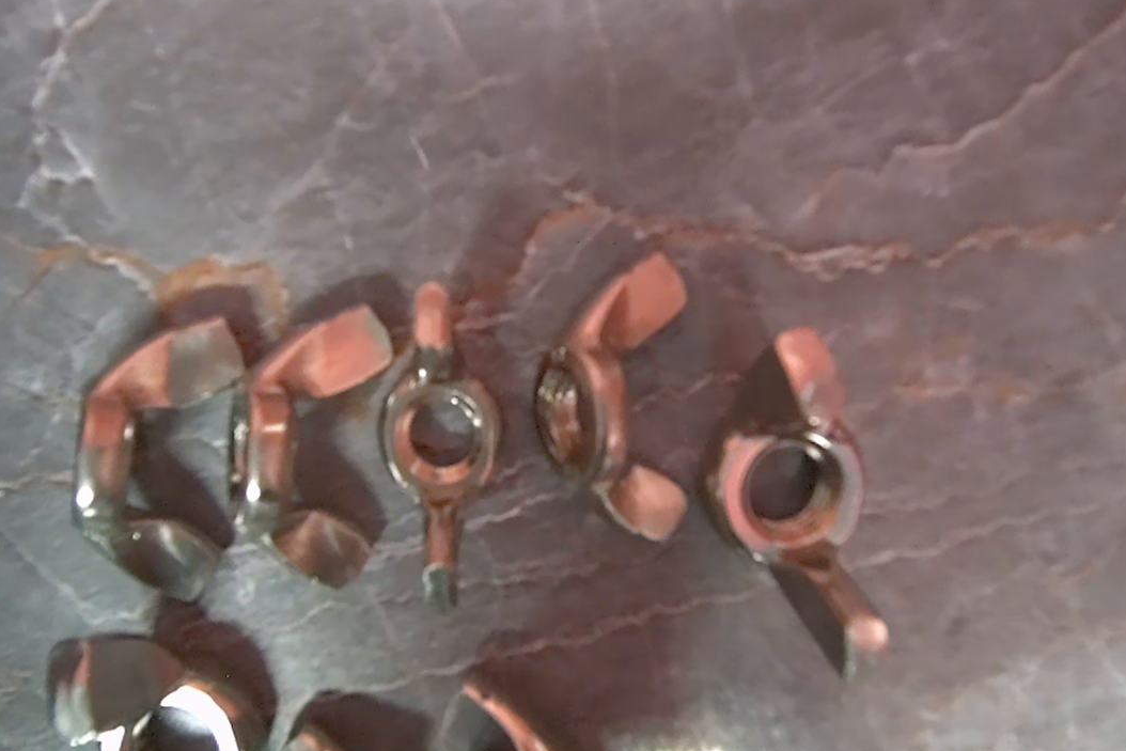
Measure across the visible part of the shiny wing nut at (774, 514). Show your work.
True size ≈ 1.8 cm
Edge pixels: (719, 528), (862, 494)
Size in the image = √((862 − 719)² + (528 − 494)²) = 147 px
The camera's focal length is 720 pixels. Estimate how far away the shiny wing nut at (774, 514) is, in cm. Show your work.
Distance = focal length × true size / size in the image = 720 × 1.8 / 147 = 8.8 cm
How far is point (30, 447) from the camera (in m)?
0.094
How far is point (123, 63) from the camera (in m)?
0.088
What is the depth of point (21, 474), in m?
0.095
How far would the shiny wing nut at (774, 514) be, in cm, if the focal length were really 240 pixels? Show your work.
Distance = focal length × true size / size in the image = 240 × 1.8 / 147 = 2.9 cm
